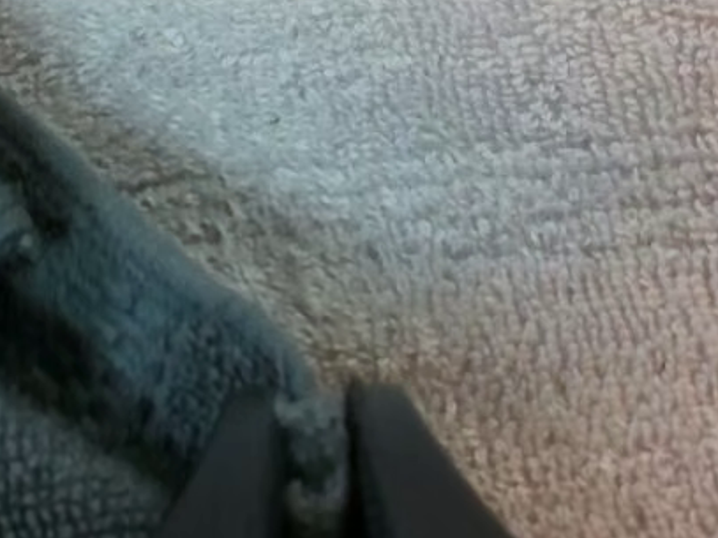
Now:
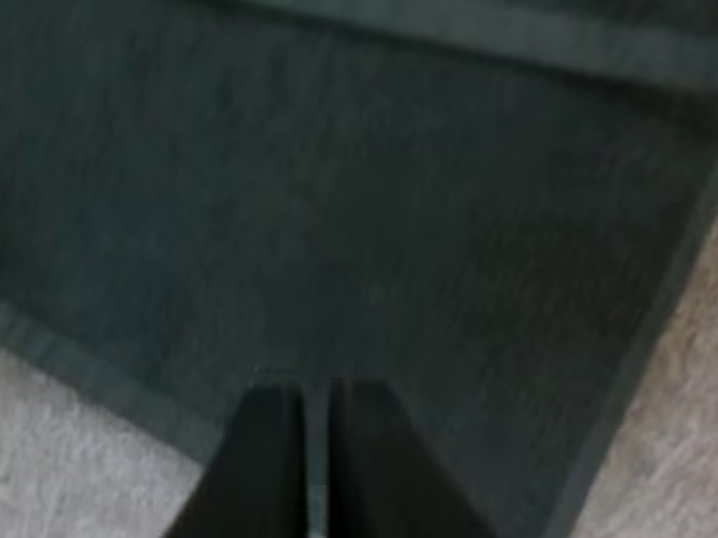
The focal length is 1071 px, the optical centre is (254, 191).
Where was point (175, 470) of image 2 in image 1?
out of view
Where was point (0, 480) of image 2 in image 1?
out of view
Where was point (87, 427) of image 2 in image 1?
out of view
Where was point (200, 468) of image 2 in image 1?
out of view
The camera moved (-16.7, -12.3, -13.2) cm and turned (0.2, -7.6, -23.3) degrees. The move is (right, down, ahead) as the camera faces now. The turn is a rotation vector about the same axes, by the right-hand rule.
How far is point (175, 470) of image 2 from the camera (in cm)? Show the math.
Same point in image 1: out of view, so can't triangulate
Depth: about 35.1 cm
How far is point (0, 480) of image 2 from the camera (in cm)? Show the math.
Same point in image 1: out of view, so can't triangulate
Depth: about 36.4 cm
